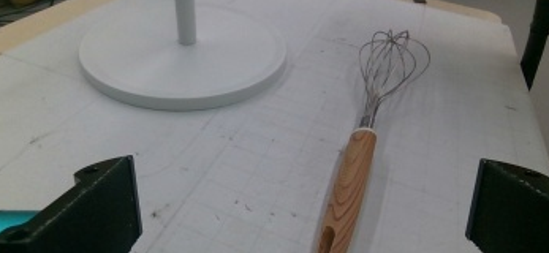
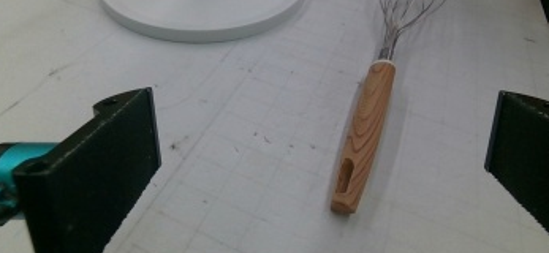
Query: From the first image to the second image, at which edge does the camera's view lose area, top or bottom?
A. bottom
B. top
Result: B. top
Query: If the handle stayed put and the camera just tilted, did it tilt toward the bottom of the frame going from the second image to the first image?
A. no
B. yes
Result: A. no
